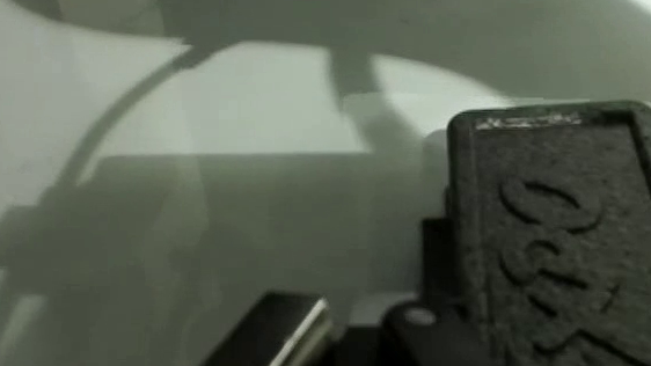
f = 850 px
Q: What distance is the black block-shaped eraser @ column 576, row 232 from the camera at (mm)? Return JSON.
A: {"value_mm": 157}
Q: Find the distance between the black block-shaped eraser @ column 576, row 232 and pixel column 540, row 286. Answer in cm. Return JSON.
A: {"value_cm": 1.5}
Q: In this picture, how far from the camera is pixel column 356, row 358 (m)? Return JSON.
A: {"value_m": 0.122}
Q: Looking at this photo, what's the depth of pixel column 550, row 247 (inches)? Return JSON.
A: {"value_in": 6.1}
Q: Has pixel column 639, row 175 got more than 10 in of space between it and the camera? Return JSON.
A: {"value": false}
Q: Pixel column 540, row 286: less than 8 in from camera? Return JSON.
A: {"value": true}
